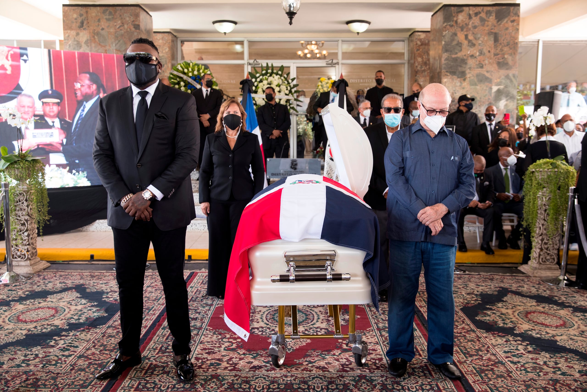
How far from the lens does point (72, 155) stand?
22.1 feet

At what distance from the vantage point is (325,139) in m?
7.64

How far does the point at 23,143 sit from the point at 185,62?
128 inches

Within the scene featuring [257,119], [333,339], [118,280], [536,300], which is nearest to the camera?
[118,280]

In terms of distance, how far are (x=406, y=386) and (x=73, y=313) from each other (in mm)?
2546

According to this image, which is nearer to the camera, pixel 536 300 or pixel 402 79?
pixel 536 300

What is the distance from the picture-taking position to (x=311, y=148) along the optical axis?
10.4 meters

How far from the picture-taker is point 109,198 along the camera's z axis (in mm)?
2396

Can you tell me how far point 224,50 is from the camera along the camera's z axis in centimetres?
1143

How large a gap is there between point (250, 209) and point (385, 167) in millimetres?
893

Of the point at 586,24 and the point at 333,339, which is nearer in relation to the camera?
the point at 333,339

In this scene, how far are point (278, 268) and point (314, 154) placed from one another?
682 cm

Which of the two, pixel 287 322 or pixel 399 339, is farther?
pixel 287 322

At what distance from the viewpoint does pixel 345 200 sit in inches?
84.5

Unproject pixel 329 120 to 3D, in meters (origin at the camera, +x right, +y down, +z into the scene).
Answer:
(0.22, -0.45, 2.67)

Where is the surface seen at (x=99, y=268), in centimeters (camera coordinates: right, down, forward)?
(-207, 77, 479)

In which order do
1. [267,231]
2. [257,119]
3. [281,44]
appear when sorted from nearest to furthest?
[267,231] < [257,119] < [281,44]

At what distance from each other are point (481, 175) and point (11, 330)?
500cm

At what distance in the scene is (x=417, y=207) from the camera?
2.40m

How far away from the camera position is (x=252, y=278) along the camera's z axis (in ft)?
7.04

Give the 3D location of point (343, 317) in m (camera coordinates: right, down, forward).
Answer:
(0.38, 0.92, 3.41)

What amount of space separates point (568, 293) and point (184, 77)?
6.57m

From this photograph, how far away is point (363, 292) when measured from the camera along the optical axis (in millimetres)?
2107
